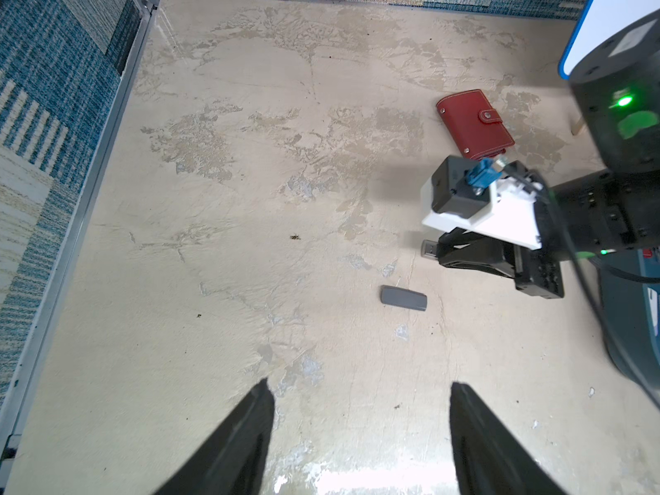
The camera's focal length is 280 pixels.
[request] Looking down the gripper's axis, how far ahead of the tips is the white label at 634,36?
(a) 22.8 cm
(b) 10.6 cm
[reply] b
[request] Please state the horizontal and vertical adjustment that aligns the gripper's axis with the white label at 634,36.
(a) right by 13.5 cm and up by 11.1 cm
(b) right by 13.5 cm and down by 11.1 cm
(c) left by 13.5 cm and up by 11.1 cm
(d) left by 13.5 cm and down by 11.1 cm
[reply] a
